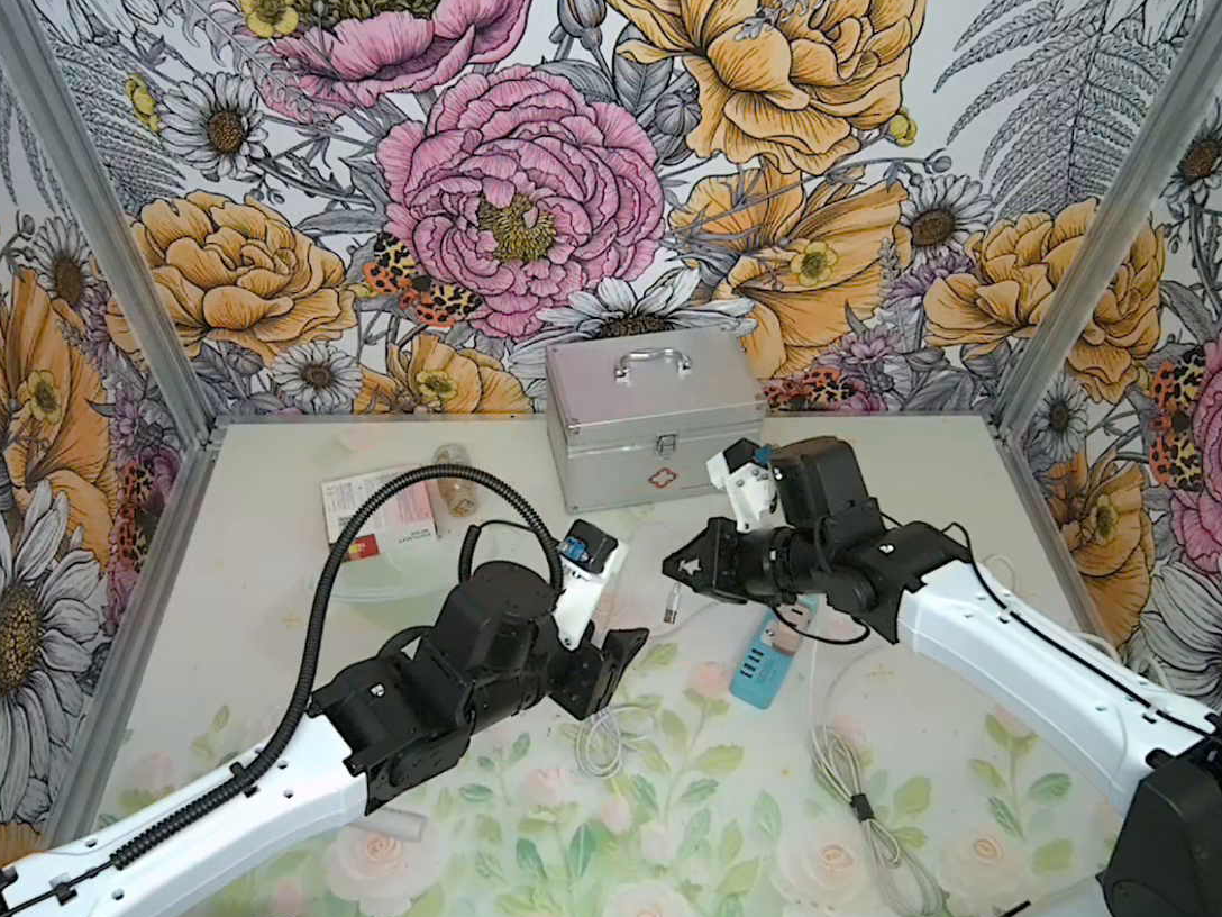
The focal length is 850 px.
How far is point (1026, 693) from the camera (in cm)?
51.8
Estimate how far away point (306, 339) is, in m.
1.173
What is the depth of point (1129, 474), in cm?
102.4
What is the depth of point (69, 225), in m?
0.962
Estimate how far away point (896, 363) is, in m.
1.213
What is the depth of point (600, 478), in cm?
107.9
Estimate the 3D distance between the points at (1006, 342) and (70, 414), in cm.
119.7
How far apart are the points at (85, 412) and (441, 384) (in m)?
0.455
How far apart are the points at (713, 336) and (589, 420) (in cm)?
24.7
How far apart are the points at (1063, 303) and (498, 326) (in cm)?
73.7
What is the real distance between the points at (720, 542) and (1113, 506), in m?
0.632
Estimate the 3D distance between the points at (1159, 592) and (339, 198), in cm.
105.3
